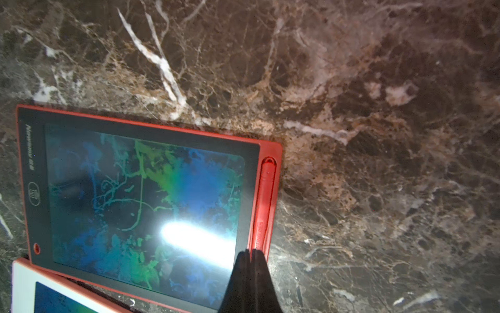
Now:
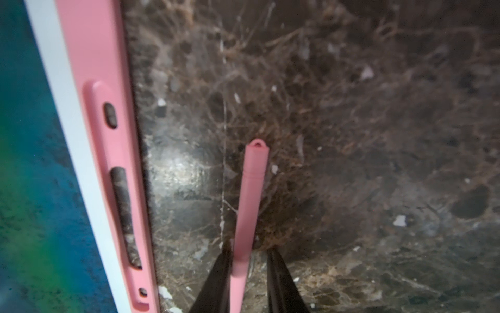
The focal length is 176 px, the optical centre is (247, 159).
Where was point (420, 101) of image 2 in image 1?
out of view
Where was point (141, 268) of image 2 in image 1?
out of view
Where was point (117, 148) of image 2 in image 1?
out of view
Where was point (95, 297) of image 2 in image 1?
out of view
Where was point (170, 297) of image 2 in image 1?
out of view
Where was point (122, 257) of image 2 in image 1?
out of view
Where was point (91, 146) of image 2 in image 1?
out of view
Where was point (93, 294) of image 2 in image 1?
out of view
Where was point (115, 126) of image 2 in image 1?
out of view
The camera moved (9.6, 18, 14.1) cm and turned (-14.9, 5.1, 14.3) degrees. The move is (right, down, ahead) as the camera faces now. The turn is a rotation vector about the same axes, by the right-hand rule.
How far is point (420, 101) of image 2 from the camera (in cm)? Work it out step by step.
Match in image 1: out of view, so can't triangulate
Depth ≈ 6.3 cm
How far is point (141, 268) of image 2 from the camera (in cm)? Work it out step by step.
Match in image 1: out of view, so can't triangulate
Depth ≈ 9.9 cm
